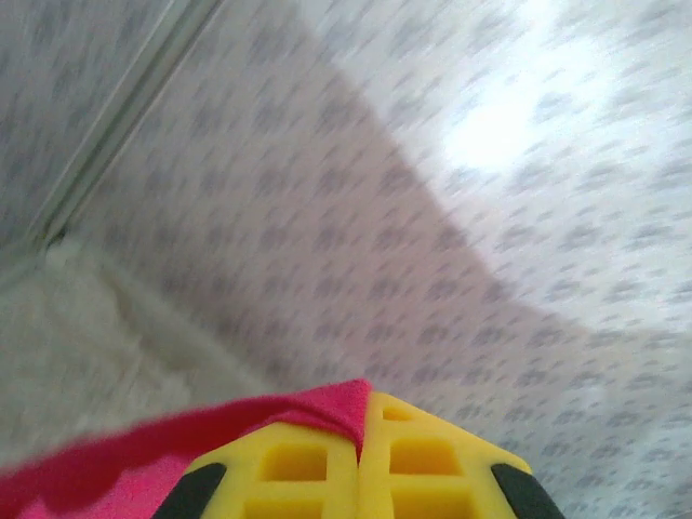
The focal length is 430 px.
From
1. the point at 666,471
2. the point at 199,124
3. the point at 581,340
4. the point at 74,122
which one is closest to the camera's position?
the point at 74,122

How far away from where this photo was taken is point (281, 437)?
7.2 cm

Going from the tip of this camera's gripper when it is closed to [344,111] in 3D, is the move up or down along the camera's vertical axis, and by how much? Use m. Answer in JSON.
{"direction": "up", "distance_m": 0.223}

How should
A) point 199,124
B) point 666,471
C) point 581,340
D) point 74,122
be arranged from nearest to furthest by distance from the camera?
point 74,122 → point 199,124 → point 581,340 → point 666,471

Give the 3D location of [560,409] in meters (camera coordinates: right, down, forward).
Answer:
(0.362, 0.258, 0.728)

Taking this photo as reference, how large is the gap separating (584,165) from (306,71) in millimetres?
368

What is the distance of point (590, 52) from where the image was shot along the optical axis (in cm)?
47.4

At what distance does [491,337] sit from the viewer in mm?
675

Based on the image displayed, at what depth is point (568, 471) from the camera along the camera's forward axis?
80.0 centimetres

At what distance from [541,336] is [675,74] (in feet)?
1.268

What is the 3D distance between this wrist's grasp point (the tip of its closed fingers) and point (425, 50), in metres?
0.496

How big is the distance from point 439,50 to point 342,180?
0.199 meters

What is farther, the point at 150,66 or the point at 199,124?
the point at 199,124

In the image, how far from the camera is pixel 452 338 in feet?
2.248

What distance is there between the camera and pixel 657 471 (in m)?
0.771

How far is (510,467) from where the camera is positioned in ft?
0.201

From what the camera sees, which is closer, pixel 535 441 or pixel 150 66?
pixel 150 66

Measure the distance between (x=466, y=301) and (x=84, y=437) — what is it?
1.760 feet

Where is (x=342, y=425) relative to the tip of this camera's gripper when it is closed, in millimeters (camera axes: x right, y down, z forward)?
(-3, -6, -18)

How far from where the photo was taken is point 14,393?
476mm

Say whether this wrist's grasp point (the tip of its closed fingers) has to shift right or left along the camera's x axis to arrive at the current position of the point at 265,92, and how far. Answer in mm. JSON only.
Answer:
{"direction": "left", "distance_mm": 110}

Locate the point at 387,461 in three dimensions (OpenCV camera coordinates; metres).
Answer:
(0.006, 0.031, 0.066)

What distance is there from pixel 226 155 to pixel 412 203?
0.264m

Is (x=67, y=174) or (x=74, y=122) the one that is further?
(x=67, y=174)

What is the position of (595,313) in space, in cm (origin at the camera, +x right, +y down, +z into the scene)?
(36.6, 7.9, 63.1)

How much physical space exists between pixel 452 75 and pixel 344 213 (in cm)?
22.6

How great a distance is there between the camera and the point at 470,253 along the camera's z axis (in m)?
0.609
